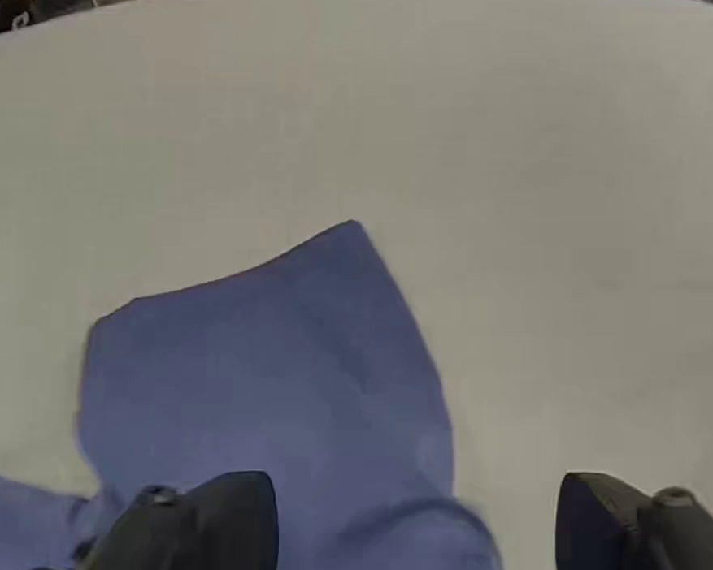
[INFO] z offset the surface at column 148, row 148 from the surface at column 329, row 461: 0.160 metres.
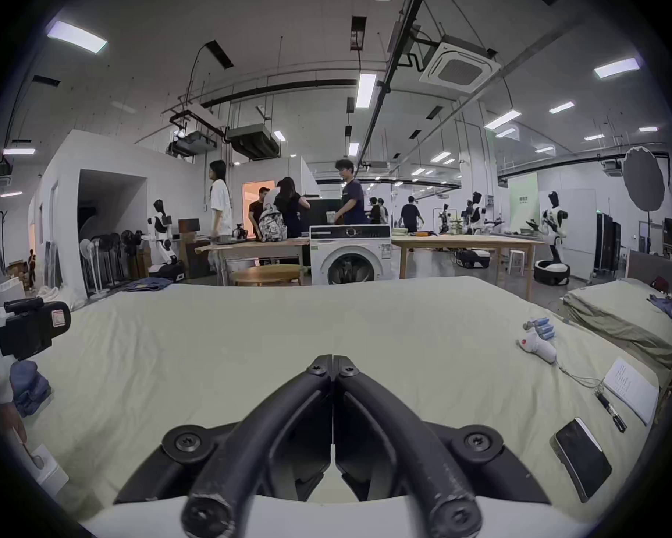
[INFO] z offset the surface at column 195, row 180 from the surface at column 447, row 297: 4.320 metres.
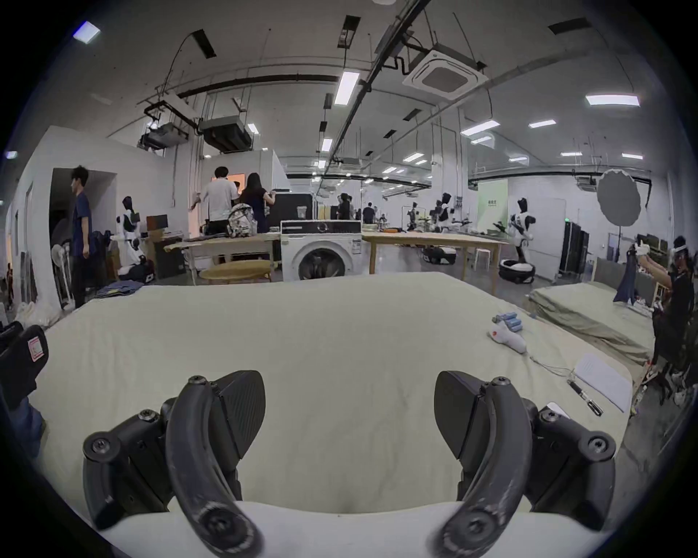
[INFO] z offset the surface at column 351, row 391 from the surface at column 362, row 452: 0.120 metres.
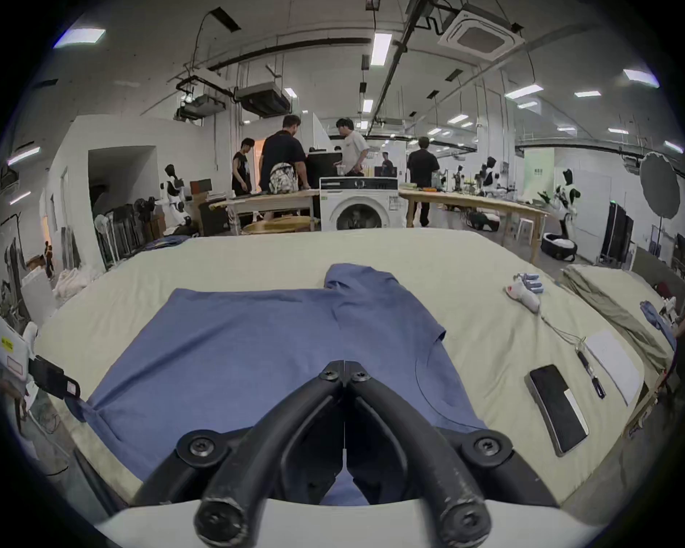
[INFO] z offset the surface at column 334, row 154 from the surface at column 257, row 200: 1.337 metres.
